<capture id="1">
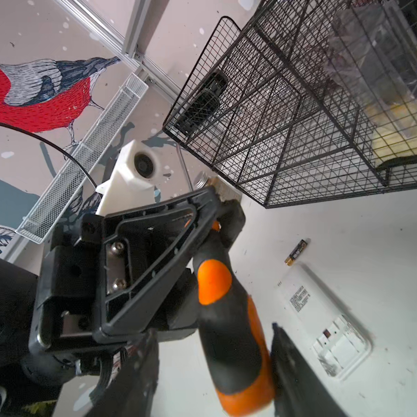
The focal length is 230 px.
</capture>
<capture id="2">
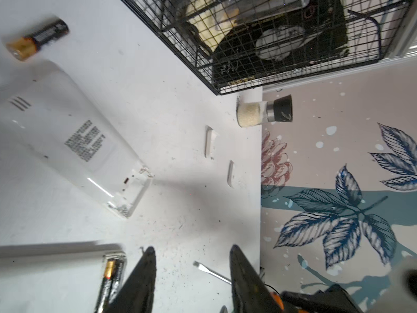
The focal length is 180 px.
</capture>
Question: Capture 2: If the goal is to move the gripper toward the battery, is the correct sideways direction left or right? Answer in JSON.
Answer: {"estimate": "left"}

